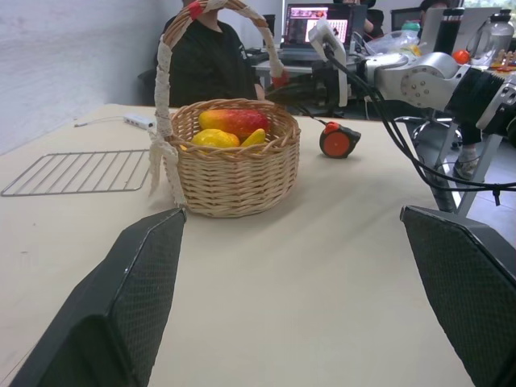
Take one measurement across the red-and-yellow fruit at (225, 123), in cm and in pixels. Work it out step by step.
Real span ≈ 11.2 cm
Opposite edges: (199, 122), (270, 126)
Span in the image = √((270 - 199)² + (126 - 122)²) = 71 px
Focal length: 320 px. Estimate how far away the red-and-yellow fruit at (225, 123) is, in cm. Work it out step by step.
Distance from the camera = focal length · real span / span in the image = 320 · 11.2 / 71 = 50.5 cm
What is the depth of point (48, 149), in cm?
68.2
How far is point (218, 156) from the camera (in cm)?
36.9
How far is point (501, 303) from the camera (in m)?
0.063
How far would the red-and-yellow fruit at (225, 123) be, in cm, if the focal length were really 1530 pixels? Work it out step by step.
Distance from the camera = focal length · real span / span in the image = 1530 · 11.2 / 71 = 241.4 cm
